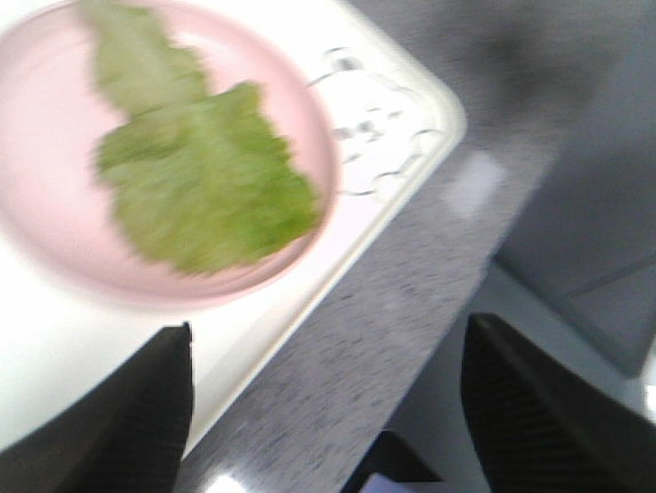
The plate at column 41, row 252 is how far from the leaf at column 202, row 159?
a. 5 cm
b. 2 cm
c. 9 cm
Answer:
c.
Does the plate at column 41, row 252 lie beyond 10 cm of the camera?
a. Yes
b. No
Answer:
a.
is the spot at pixel column 528, row 109 further away than 30 cm from cam
a. No
b. Yes
Answer:
b.
How much distance lies between the spot at pixel column 250, row 256 and the spot at pixel column 528, row 109, point to point?
a. 30 cm
b. 154 cm
c. 51 cm
d. 89 cm
Answer:
a.
which is nearer, the spot at pixel column 250, row 256 or the spot at pixel column 610, row 410
a. the spot at pixel column 250, row 256
b. the spot at pixel column 610, row 410
Answer:
b.
The spot at pixel column 337, row 294 nearer to the lens than the spot at pixel column 465, row 231?
a. No
b. Yes
Answer:
b.
How far is the spot at pixel column 110, row 198 from where the picture was taken?
a. 29 cm
b. 20 cm
Answer:
a.
